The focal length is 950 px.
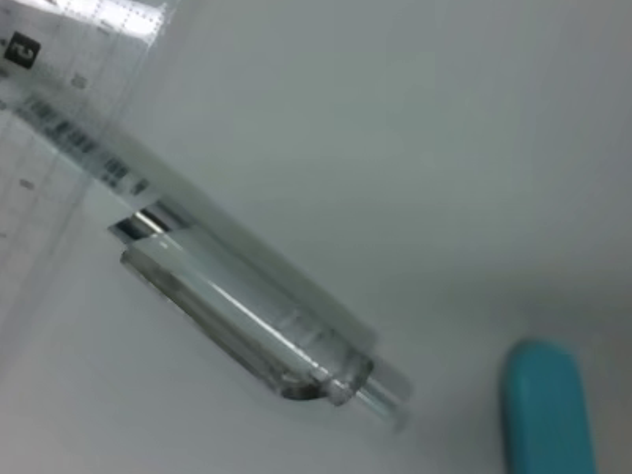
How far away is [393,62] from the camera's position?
18.4 cm

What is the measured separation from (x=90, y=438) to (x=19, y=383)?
0.016 meters

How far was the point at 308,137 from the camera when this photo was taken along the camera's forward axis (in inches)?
7.14

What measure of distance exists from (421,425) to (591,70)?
7.7 cm

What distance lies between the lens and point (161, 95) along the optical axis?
0.586ft

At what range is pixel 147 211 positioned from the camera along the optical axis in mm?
175

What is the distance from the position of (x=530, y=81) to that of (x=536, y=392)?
0.060 meters

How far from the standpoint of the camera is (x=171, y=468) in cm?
17.7

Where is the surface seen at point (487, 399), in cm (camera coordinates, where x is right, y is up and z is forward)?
(3.3, -3.1, 18.3)

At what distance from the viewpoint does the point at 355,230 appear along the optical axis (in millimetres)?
182

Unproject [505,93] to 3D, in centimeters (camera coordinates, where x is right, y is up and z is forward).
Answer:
(3.7, 2.8, 18.6)

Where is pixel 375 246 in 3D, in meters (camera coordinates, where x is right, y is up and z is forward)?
(0.011, -0.002, 0.182)

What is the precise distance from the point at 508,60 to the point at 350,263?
5.1 centimetres

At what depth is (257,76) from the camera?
181mm

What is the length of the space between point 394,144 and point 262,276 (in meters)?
0.036

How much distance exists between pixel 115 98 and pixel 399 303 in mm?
65

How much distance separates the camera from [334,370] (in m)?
0.174

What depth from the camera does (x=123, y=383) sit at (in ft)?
0.579
